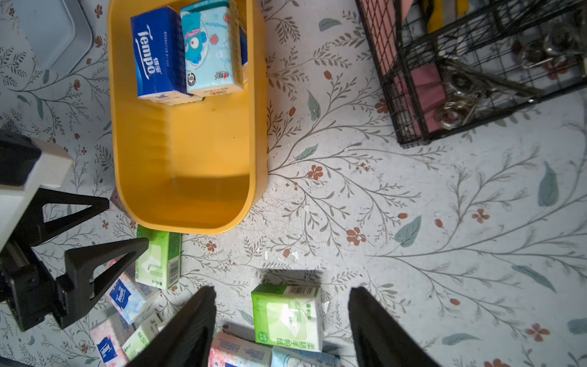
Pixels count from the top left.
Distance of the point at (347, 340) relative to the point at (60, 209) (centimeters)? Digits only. 48.6
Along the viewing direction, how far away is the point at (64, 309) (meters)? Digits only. 0.187
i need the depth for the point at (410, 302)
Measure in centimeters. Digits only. 21.0
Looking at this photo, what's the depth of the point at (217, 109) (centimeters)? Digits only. 25.1
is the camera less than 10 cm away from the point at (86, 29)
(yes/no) no
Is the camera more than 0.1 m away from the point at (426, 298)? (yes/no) yes
